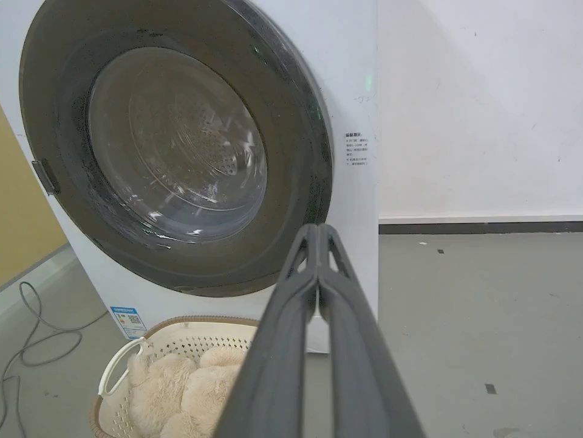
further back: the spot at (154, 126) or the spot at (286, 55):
The spot at (154, 126).
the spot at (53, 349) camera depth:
81.5 cm.
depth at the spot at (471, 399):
53.0 cm.
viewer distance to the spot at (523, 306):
68.8 cm.
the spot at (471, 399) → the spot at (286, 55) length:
65.6 cm.
